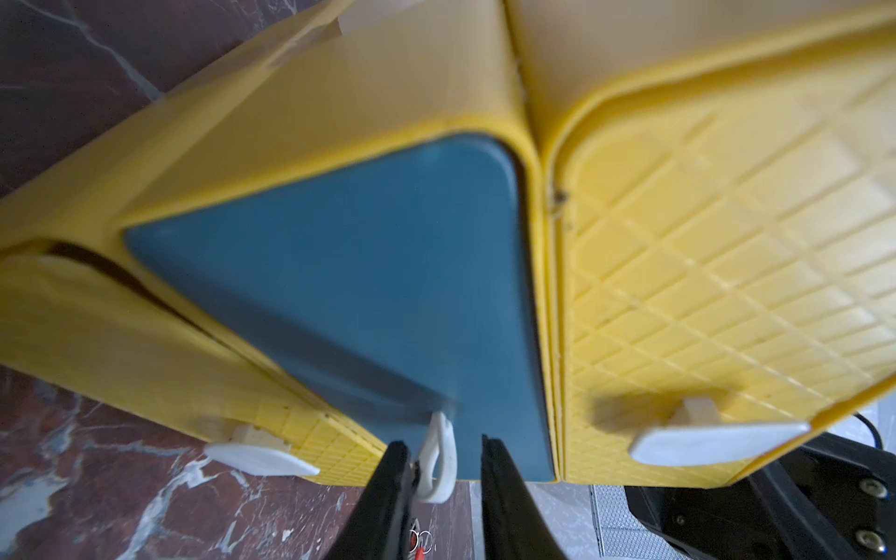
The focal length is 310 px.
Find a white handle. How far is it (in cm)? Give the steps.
Position in the image: (440, 434)
Edge pixels: (419, 456), (457, 459)
Apparent size = sqrt((457 - 419)**2 + (459 - 456)**2) = 38 px
True size ~ 1.1 cm
Distance = focal length * true size / apparent size = 310 * 1.1 / 38 = 9.0 cm
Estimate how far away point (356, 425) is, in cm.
11.0
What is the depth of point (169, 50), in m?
0.148
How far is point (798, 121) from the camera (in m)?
0.035
